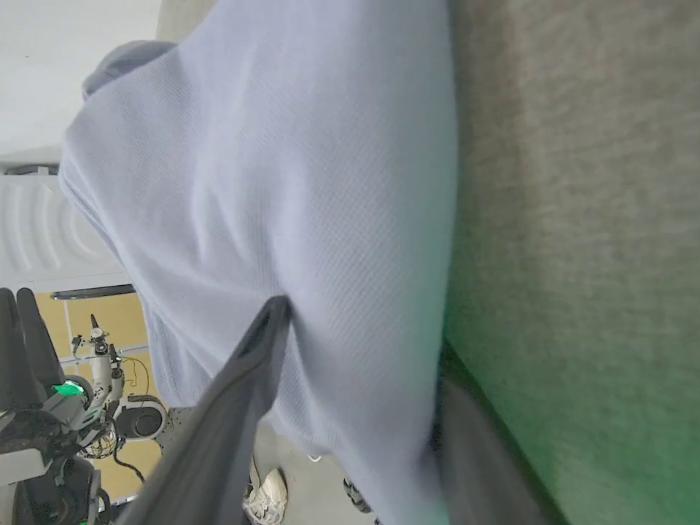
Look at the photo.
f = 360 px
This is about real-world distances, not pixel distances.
From the point at <162, 243> to the point at <217, 172> it is 0.043m.
Out of the point at <90, 141> and the point at <609, 479>, the one further from the camera is the point at <90, 141>.
In camera coordinates, the point at <247, 357> has a depth of 0.081m.
